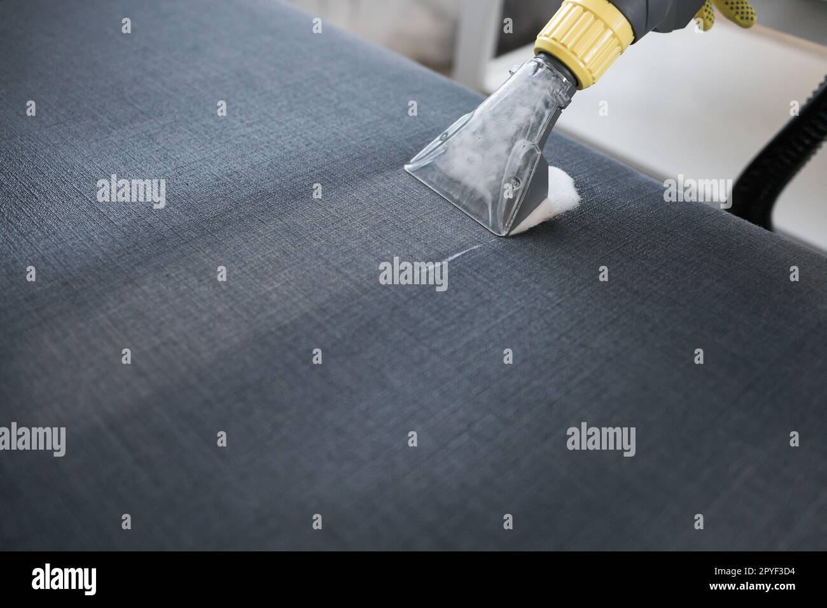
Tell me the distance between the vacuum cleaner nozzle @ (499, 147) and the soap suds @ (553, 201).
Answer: Measured in 3D, the distance from the vacuum cleaner nozzle @ (499, 147) to the soap suds @ (553, 201) is 5.9 centimetres.
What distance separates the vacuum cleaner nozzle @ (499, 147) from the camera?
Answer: From where the picture was taken, the vacuum cleaner nozzle @ (499, 147) is about 76.8 centimetres away.
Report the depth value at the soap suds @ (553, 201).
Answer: From where the picture was taken, the soap suds @ (553, 201) is about 78.8 centimetres away.
